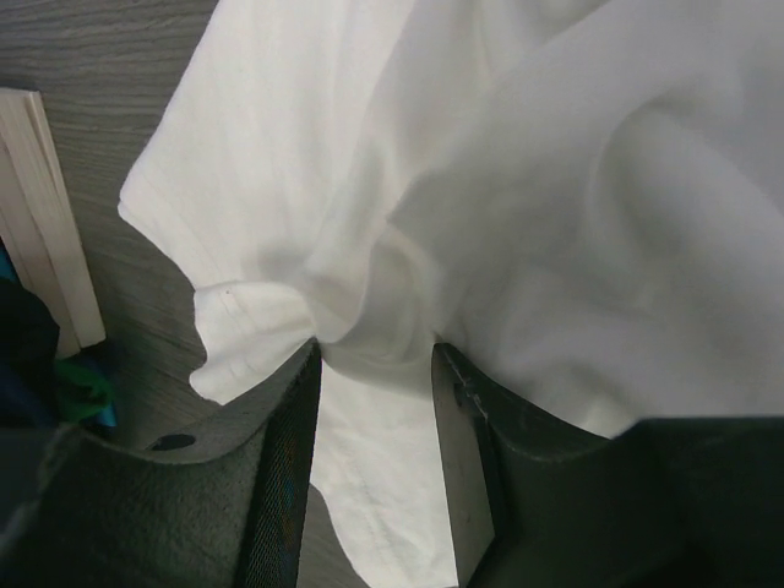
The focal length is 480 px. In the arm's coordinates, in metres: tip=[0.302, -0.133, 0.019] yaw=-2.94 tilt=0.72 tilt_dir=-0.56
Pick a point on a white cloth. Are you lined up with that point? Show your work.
White cloth: at (537, 183)
Where the gripper would land if lowered vertically: (382, 355)
Gap right in the picture ~ 0.041 m
Gap up in the picture ~ 0.056 m
Picture right, in the arm's axes = (cos(yaw), sin(yaw)) = (cos(-2.94), sin(-2.94)) = (-0.980, -0.200)
Picture up, in the arm's axes = (-sin(yaw), cos(yaw)) = (0.200, -0.980)
Move = gap right * picture right + gap up * picture up = 0.041 * (-0.980, -0.200) + 0.056 * (0.200, -0.980) = (-0.029, -0.063) m
Goal = tip + move = (0.302, -0.133) + (-0.029, -0.063) = (0.273, -0.196) m
Length of the move = sqrt((-0.029)**2 + (-0.063)**2) = 0.069 m
Lined up (within 0.02 m)? 0.069 >= 0.02, so no
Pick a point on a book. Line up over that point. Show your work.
Book: at (39, 232)
Where the gripper would land if lowered vertically: (382, 355)
Gap right in the picture ~ -0.218 m
Gap up in the picture ~ 0.006 m
Picture right, in the arm's axes = (cos(yaw), sin(yaw)) = (cos(-2.94), sin(-2.94)) = (-0.980, -0.200)
Picture up, in the arm's axes = (-sin(yaw), cos(yaw)) = (0.200, -0.980)
Move = gap right * picture right + gap up * picture up = -0.218 * (-0.980, -0.200) + 0.006 * (0.200, -0.980) = (0.215, 0.038) m
Goal = tip + move = (0.302, -0.133) + (0.215, 0.038) = (0.517, -0.095) m
Length of the move = sqrt(0.215**2 + 0.038**2) = 0.218 m
Already lined up (within 0.02 m)? 0.218 >= 0.02, so no
